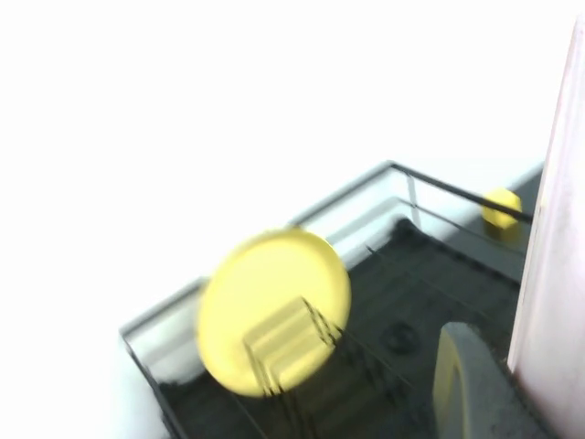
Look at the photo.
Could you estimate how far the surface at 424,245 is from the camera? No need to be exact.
82 centimeters
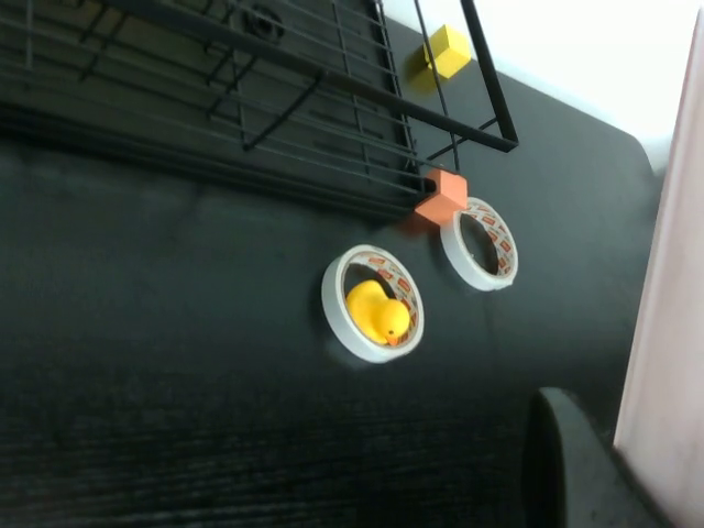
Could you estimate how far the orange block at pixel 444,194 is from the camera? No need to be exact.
63 centimeters
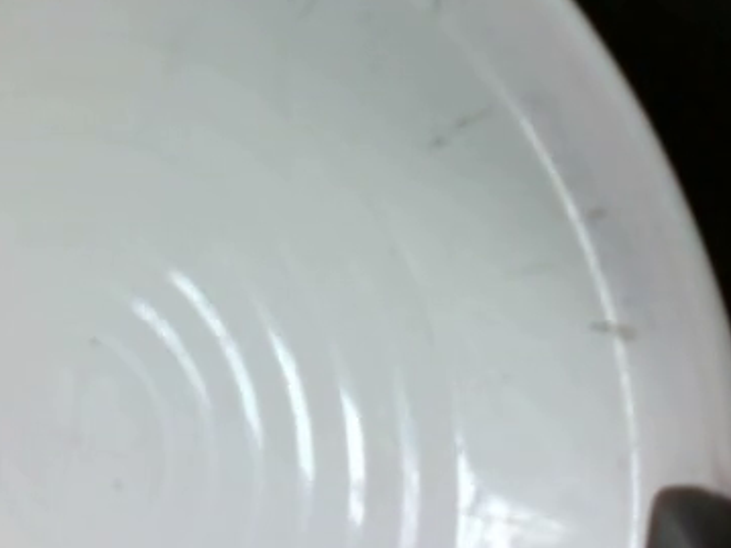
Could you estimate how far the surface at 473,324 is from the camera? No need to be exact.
17 centimeters
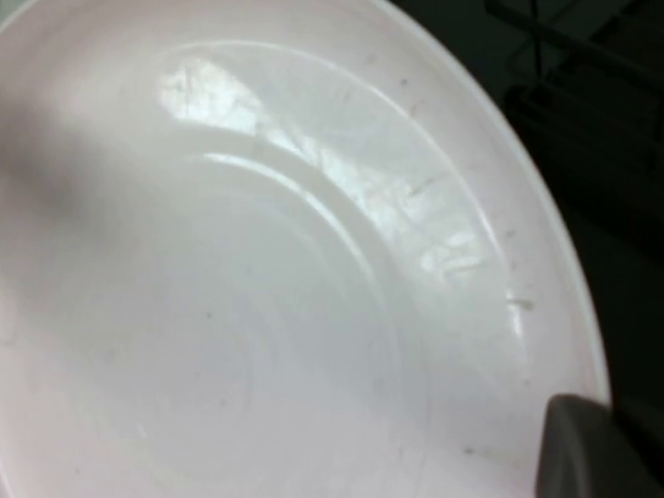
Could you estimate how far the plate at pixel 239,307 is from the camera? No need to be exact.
17 centimeters
